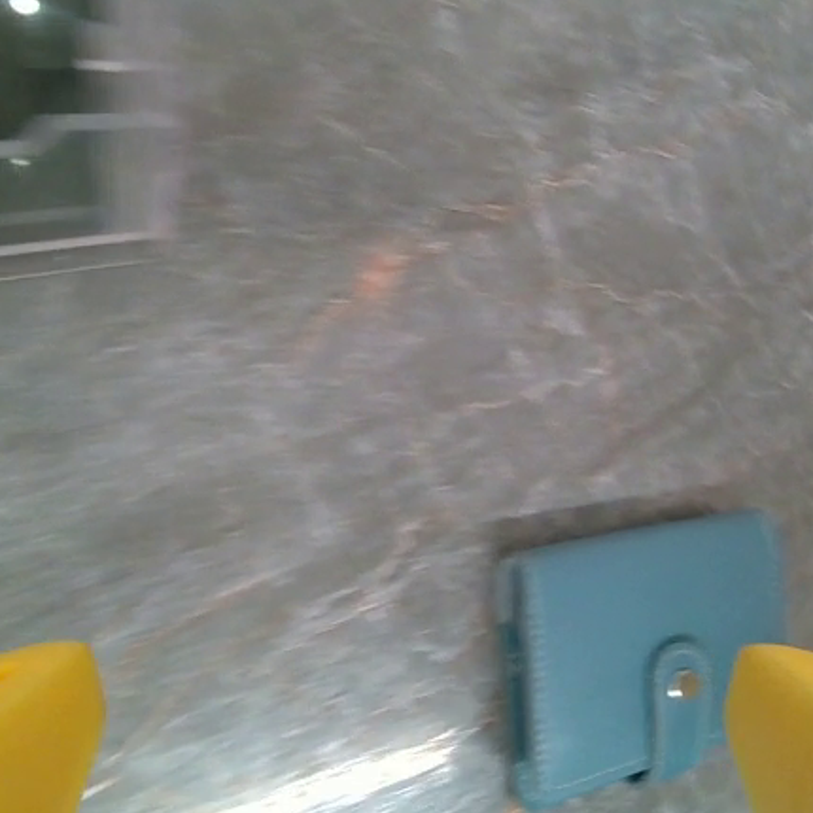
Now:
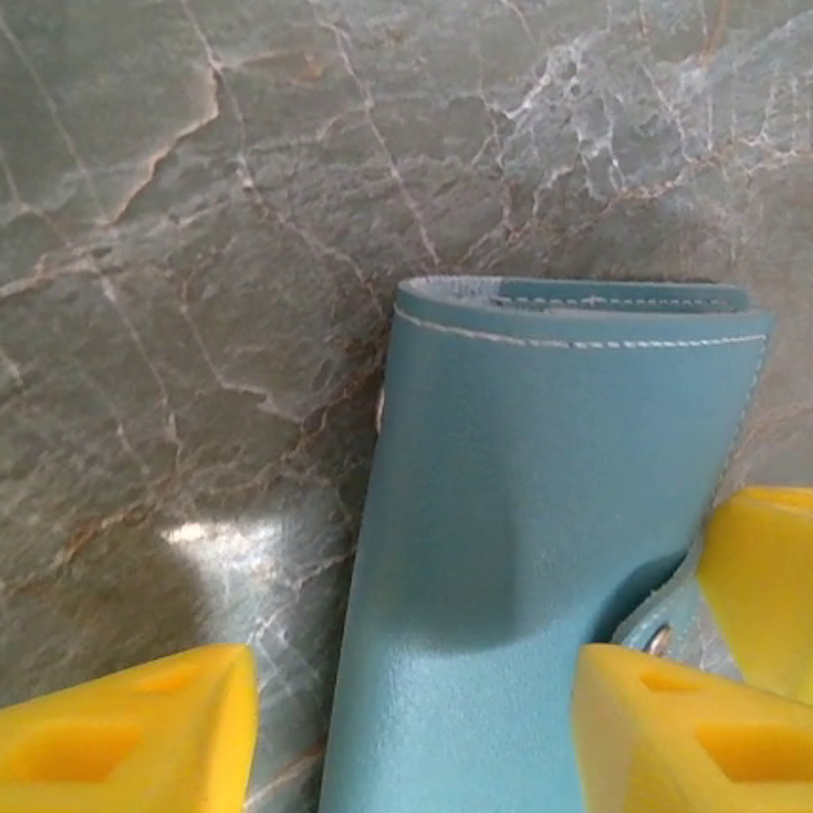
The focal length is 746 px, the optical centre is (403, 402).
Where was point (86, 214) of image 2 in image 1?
[368, 588]
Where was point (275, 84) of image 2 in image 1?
[427, 529]
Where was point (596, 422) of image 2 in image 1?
[576, 647]
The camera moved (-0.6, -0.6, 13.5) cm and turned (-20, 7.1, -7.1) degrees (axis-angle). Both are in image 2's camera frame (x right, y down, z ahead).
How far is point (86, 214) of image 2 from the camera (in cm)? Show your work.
Match in image 1: (368, 588)
Lens distortion: small
Corrected for the turn = (368, 588) rotated by (20, -7.1, 7.1) degrees = (269, 313)
Disparity in x = 269 − 86 = 183 px
Pixels from centre = 269 − 403 = -134 px
Depth = (focal length × move right − pixels from centre × move ahead) ÷ disparity = (746 × (-0.6) − (-134) × 13.5) ÷ 183 = (-447.6 − (-1809)) ÷ 183 = 1361.4 ÷ 183 = 7.4 cm
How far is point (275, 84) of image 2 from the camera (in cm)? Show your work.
Match in image 1: (427, 529)
Lens distortion: small
Corrected for the turn = (427, 529) rotated by (20, -7.1, 7.1) degrees = (334, 262)
Disparity in y = 262 − 84 = 178 px
Pixels from centre = 262 − 402 = -140 px
Depth = (focal length × move down − pixels from centre × move ahead) ÷ disparity = (746 × (-0.6) − (-140) × 13.5) ÷ 178 = (-447.6 − (-1890)) ÷ 178 = 1442.4 ÷ 178 = 8.1 cm
